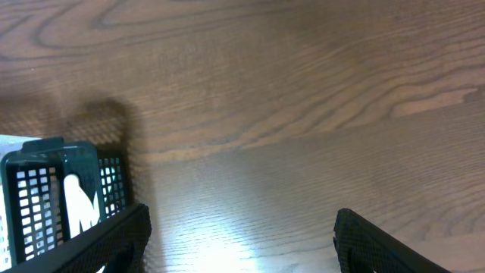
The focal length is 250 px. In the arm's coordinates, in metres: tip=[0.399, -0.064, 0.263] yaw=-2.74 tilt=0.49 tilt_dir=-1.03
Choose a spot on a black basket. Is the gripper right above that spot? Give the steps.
Black basket: pixel (49, 158)
Spot straight below the gripper: (255, 168)
Error right in the picture ≈ -0.298 m
Error up in the picture ≈ 0.014 m
Picture right, in the arm's axes = (cos(yaw), sin(yaw)) = (cos(-2.74), sin(-2.74)) = (-0.920, -0.391)
Picture up, in the arm's axes = (-sin(yaw), cos(yaw)) = (0.391, -0.920)
Move = error right · picture right + error up · picture up = -0.298 · (-0.920, -0.391) + 0.014 · (0.391, -0.920) = (0.280, 0.104) m
New position = tip + move = (0.399, -0.064) + (0.280, 0.104) = (0.679, 0.040) m
Length of the move = √(0.280² + 0.104²) = 0.299 m
Lined up (within 0.02 m)? 0.299 ≥ 0.02, so no
